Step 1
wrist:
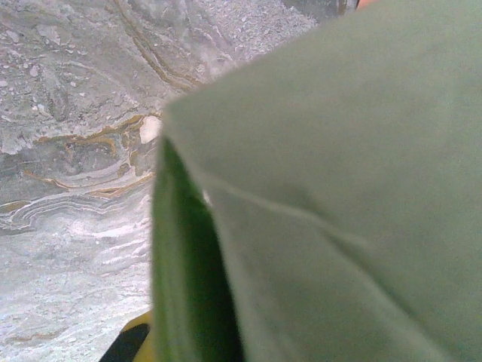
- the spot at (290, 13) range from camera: 23.2 cm
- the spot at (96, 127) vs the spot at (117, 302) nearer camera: The spot at (96, 127)
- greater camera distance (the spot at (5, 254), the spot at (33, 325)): The spot at (33, 325)
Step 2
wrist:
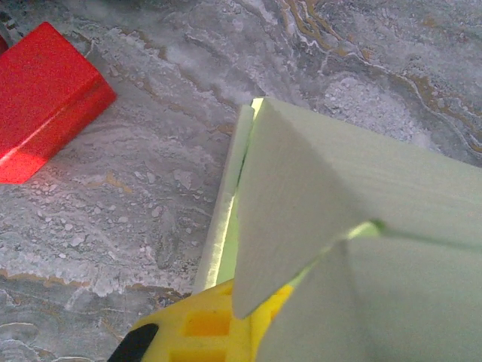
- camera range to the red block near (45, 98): 11.1 cm
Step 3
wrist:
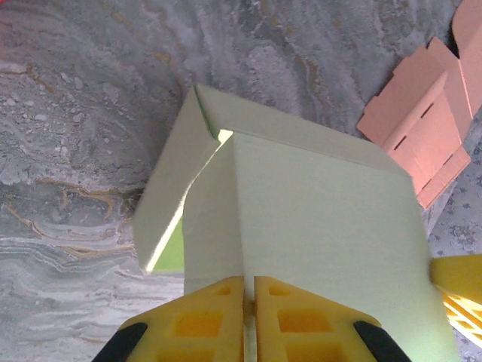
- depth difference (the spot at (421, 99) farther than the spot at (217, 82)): 10.6 cm
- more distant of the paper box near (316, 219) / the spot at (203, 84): The spot at (203, 84)
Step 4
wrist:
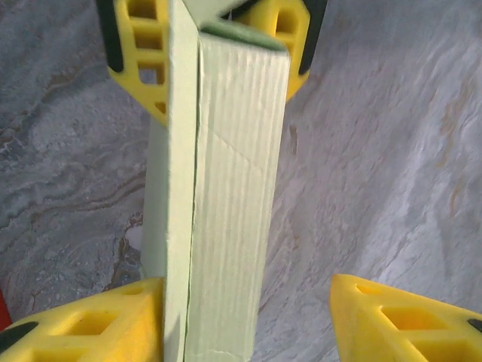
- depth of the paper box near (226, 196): 9.6 cm
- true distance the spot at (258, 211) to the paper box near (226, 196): 1.2 cm
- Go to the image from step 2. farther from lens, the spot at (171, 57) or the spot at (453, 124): The spot at (453, 124)
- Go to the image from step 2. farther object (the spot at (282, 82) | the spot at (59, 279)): The spot at (282, 82)
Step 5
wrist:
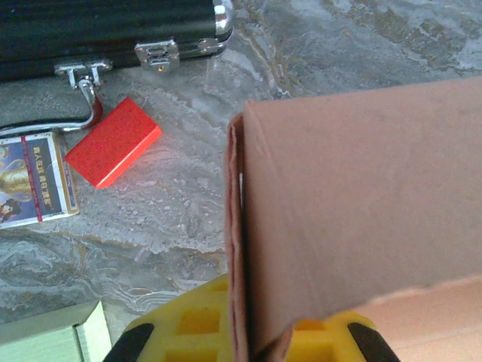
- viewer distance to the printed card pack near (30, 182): 20.1 cm
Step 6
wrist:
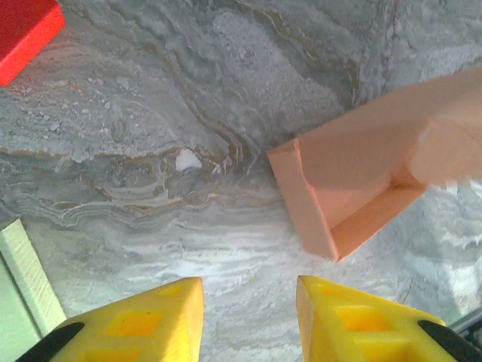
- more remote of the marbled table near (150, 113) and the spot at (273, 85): The spot at (273, 85)
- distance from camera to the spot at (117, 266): 22.9 cm
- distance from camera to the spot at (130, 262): 23.3 cm
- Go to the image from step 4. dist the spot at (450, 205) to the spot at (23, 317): 35.4 cm
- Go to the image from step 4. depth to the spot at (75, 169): 24.8 cm
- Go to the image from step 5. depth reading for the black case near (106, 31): 16.8 cm
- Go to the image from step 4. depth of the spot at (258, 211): 10.0 cm
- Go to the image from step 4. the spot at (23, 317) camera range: 24.0 cm
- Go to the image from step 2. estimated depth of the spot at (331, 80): 16.4 cm
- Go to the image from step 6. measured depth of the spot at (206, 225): 25.7 cm
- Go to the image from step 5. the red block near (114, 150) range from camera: 20.0 cm
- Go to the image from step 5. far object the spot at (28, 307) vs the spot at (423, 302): The spot at (28, 307)
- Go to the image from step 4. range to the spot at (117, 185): 24.4 cm
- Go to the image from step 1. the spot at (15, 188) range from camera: 16.8 cm
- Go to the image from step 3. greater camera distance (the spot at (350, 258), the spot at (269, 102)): The spot at (269, 102)
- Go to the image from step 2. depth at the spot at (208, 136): 15.1 cm
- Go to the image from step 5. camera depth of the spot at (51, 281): 22.1 cm
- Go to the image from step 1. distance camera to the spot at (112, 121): 18.5 cm
